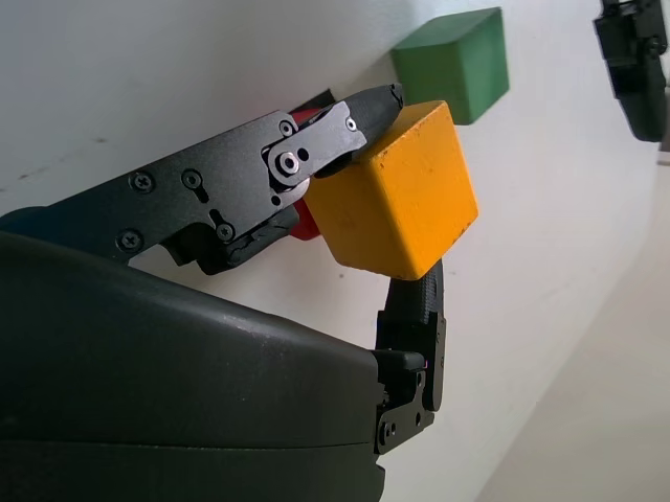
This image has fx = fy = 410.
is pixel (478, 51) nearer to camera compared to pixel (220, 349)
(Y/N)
N
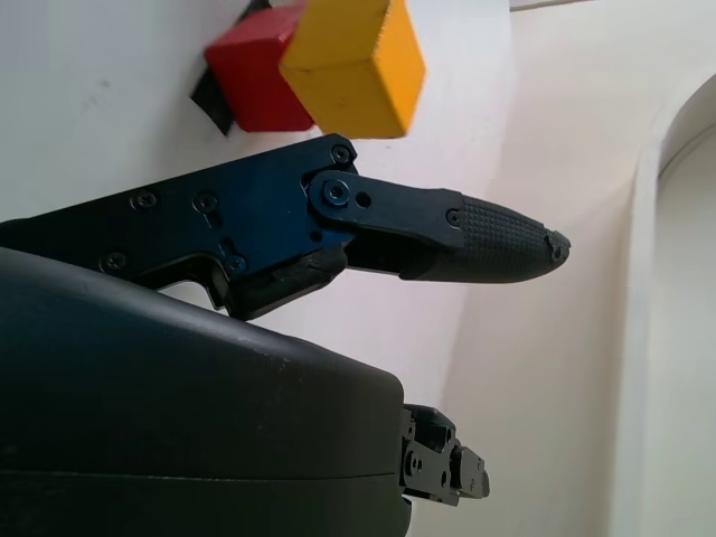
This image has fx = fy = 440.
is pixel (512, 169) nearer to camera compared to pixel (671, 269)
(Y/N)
N
